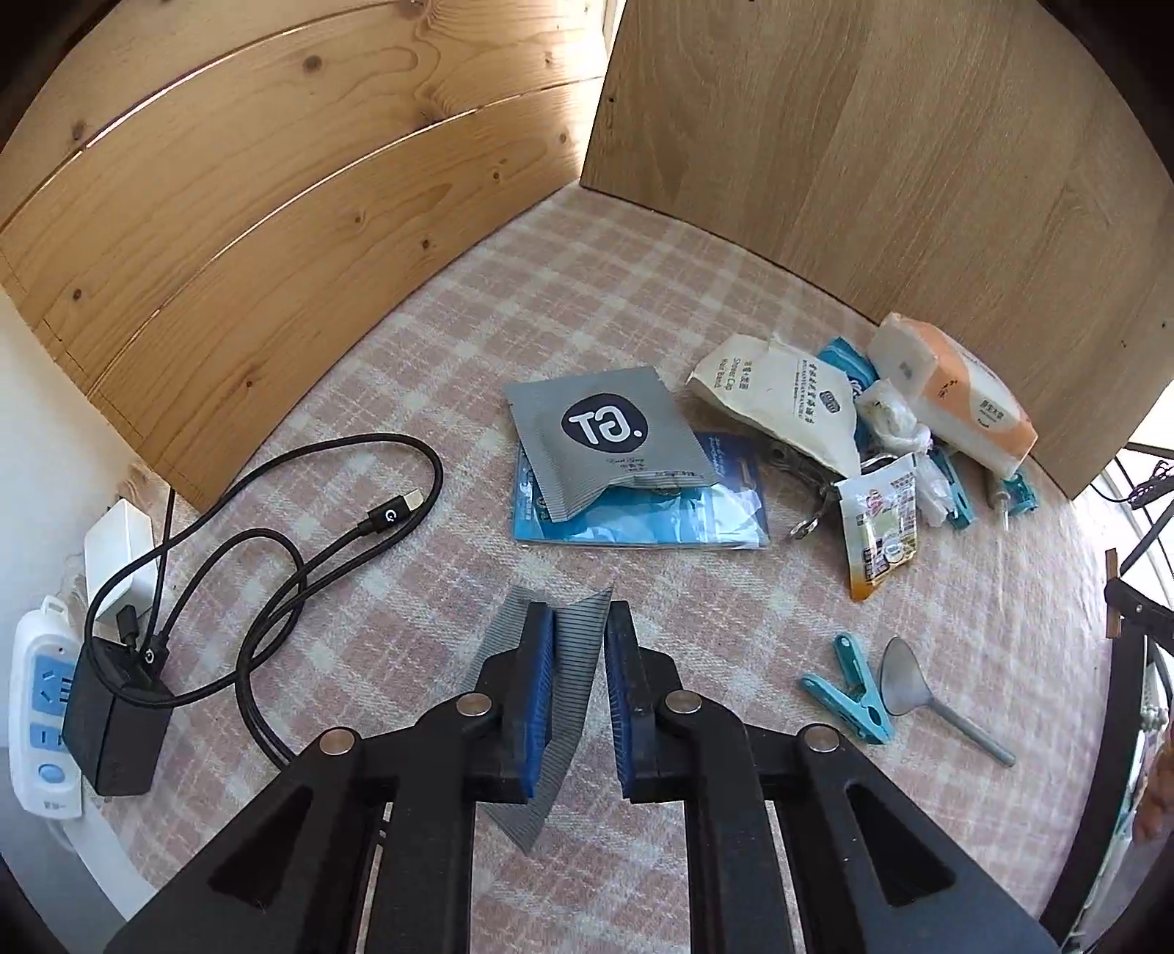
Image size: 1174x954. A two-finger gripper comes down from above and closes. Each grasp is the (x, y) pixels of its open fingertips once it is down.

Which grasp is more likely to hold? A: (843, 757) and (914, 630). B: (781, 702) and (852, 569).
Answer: A

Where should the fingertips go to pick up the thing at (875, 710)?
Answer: [[842, 754], [908, 625]]

